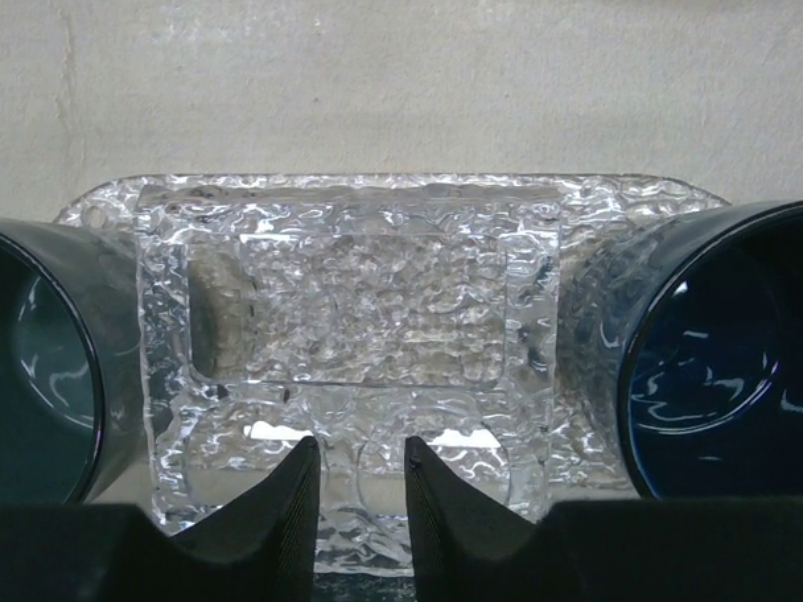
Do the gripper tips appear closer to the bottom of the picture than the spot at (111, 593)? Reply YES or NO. NO
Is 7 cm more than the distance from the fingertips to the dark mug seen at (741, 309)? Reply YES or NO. NO
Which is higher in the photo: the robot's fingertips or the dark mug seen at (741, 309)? the dark mug seen at (741, 309)
